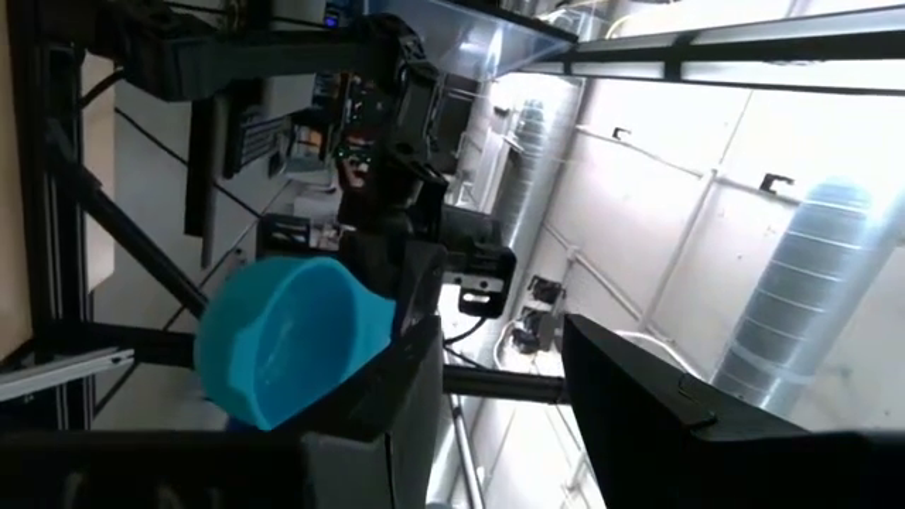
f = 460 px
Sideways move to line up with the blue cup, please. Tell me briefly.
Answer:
About 7.1 cm left, I think.
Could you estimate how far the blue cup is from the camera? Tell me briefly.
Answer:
Its depth is about 17.5 cm.
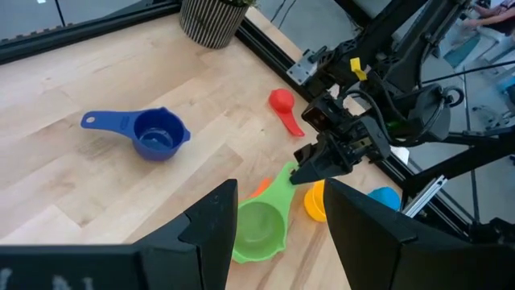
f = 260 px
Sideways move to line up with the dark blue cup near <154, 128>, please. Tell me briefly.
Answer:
About 18.1 cm left, I think.
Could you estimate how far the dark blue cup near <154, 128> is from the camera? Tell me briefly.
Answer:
Its depth is about 42.1 cm.
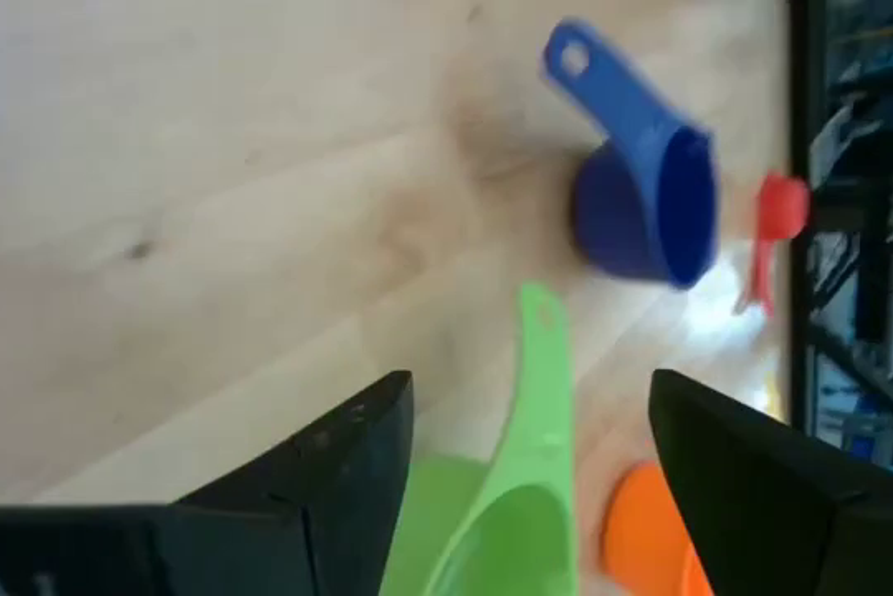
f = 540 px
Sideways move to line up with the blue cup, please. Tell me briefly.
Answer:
About 5.3 cm right, I think.
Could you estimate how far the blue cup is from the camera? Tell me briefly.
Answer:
Its depth is about 21.4 cm.
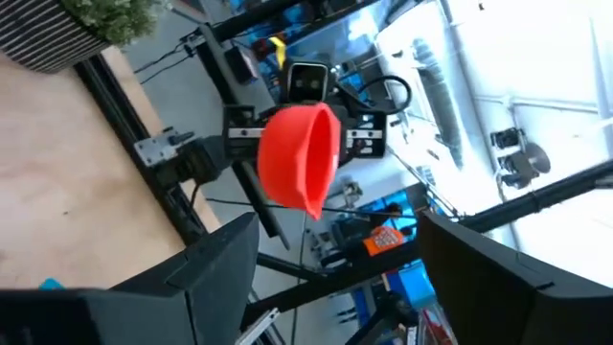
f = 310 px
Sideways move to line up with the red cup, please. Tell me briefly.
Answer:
About 1.5 cm left, I think.
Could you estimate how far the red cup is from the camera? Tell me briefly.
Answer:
Its depth is about 14.5 cm.
